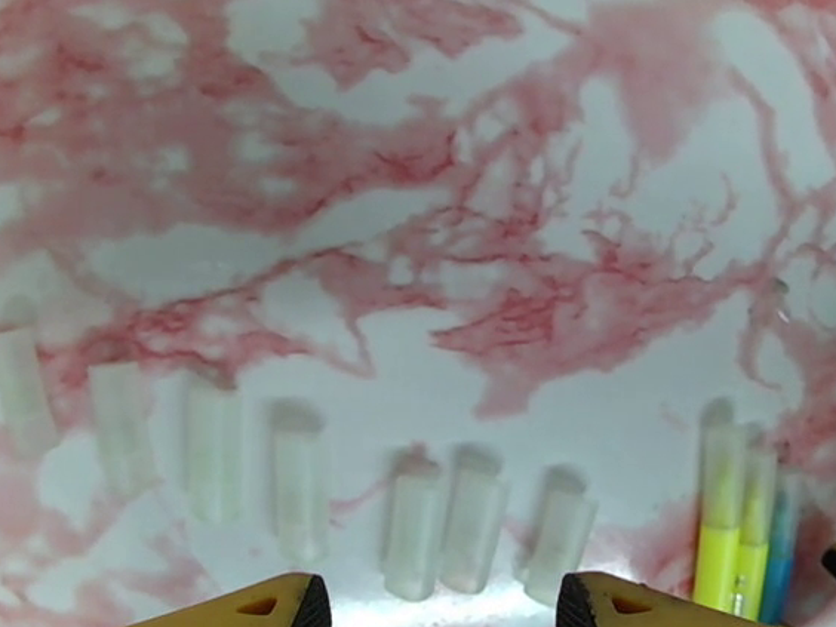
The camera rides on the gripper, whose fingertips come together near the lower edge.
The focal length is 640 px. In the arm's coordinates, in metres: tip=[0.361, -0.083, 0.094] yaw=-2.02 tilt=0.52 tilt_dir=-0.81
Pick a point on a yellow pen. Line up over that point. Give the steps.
Yellow pen: pixel (724, 445)
Where the gripper would land: (390, 463)
Error right in the picture: about 0.114 m
Error up in the picture: about -0.004 m
Picture right, in the arm's axes = (cos(yaw), sin(yaw)) = (cos(-2.02), sin(-2.02)) = (-0.434, -0.901)
Picture up, in the arm's axes = (-sin(yaw), cos(yaw)) = (0.901, -0.434)
Move = error right * picture right + error up * picture up = 0.114 * (-0.434, -0.901) + (-0.004) * (0.901, -0.434) = (-0.053, -0.101) m
Goal = tip + move = (0.361, -0.083) + (-0.053, -0.101) = (0.308, -0.184) m
Length of the move = sqrt((-0.053)^2 + (-0.101)^2) = 0.114 m
Lined up before moving (within 0.02 m)? 0.114 >= 0.02, so no
